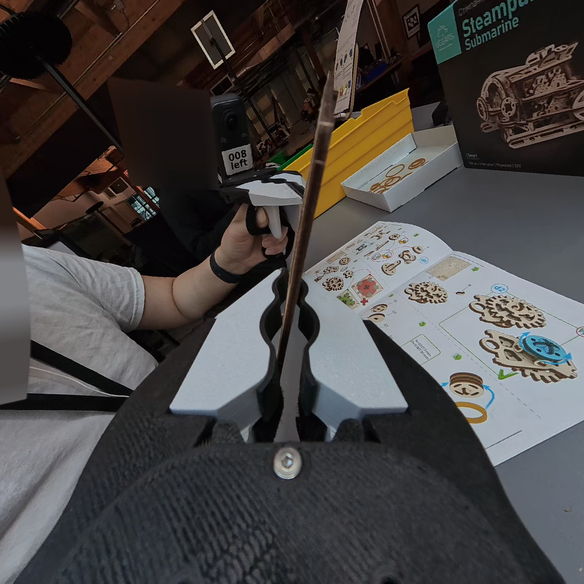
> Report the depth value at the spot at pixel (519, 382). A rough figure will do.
14 centimeters
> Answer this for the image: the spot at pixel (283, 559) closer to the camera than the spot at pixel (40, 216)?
yes
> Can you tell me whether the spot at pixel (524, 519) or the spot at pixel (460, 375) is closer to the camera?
the spot at pixel (524, 519)
